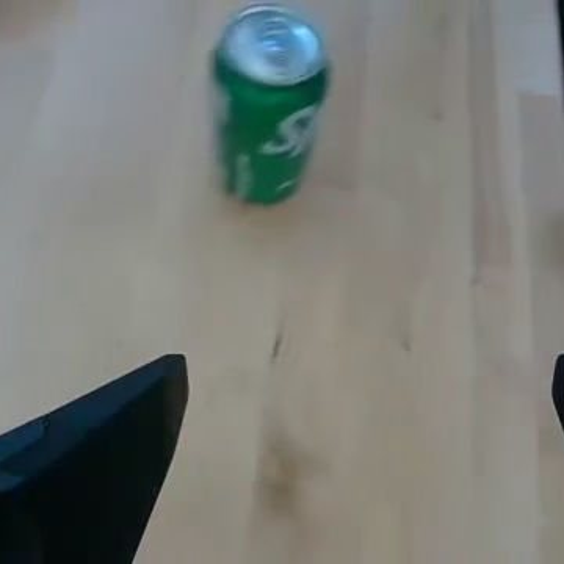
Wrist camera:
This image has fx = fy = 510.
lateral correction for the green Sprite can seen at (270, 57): Left.
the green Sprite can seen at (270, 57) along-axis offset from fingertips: 19.4 centimeters.
